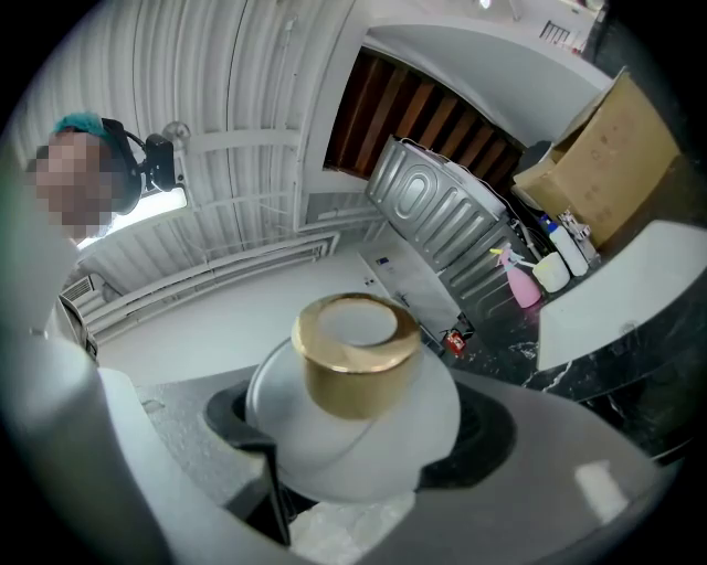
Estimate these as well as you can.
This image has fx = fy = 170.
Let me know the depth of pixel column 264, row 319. The camera is 1.88 m from pixel column 264, row 319.
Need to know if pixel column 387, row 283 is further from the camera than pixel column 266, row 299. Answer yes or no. Yes
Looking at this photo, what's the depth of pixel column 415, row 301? I'd estimate 2.77 m.
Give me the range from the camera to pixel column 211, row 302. Looks like 1.74 m.
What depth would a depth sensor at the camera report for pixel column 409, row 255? Roughly 3.39 m from the viewpoint.
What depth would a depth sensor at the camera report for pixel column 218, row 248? The camera is 1.72 m from pixel column 218, row 248.
